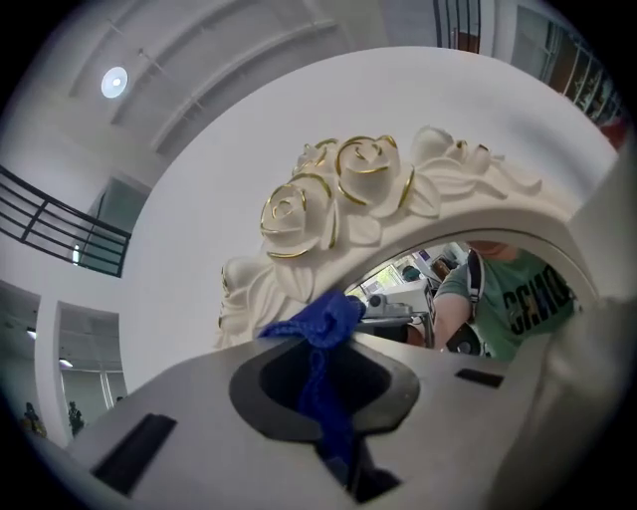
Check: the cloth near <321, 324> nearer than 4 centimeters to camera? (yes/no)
No

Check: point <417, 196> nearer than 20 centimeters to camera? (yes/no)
Yes

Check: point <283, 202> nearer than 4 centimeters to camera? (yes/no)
No

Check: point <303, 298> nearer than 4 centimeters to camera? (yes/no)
No

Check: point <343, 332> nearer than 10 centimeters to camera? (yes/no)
Yes

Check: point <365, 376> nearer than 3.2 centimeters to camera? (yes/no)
No

